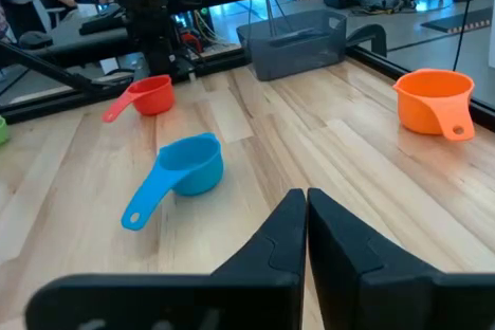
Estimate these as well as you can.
Suppose the orange cup located at [443, 105] gets packed so it sits right over the light blue cup located at [187, 170]. In the photo, does the orange cup located at [443, 105] move right or left?
Left.

Is 'go left' good advice for getting the gripper to the orange cup located at [443, 105], judging by the camera view?
No.

